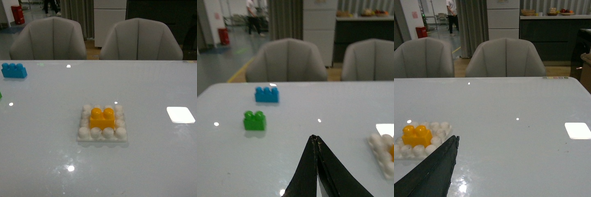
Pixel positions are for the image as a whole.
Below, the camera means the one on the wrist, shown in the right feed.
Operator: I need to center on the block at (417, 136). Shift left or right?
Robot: left
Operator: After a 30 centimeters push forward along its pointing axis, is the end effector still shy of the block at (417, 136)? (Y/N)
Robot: N
